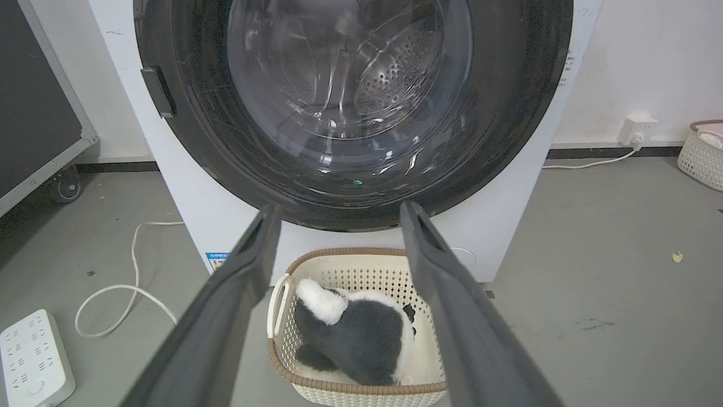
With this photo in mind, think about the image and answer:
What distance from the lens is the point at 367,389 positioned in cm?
38.0

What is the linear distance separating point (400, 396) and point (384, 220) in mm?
242

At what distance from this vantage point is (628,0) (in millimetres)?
777

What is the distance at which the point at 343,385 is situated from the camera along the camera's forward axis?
38.3 cm

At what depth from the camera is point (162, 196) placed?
3.155 feet

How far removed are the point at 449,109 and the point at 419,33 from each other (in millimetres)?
109

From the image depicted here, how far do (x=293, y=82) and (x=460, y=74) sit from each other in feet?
0.752

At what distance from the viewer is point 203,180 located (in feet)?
1.528

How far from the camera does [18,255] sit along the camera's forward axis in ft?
2.534

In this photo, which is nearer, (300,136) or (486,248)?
(300,136)

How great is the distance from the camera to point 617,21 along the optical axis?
80.9cm

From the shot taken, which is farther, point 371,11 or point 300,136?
point 300,136

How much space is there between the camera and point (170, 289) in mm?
677

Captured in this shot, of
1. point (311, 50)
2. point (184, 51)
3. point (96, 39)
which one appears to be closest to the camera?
point (184, 51)

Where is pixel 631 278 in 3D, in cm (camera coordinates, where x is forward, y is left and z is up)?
(69.1, -62.5, -17.3)

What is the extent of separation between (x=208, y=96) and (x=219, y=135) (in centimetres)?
5.2

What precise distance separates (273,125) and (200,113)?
0.101m

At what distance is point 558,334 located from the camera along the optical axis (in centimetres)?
59.4

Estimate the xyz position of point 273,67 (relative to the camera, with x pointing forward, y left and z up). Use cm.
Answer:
(39.3, 12.1, 18.5)

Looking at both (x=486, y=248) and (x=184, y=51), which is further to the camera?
(x=486, y=248)

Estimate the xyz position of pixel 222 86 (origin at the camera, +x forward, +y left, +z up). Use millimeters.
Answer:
(376, 184, 154)

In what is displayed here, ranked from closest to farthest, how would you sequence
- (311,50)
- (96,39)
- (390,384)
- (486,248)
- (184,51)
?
1. (184,51)
2. (311,50)
3. (390,384)
4. (486,248)
5. (96,39)

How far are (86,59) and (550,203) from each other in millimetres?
1491
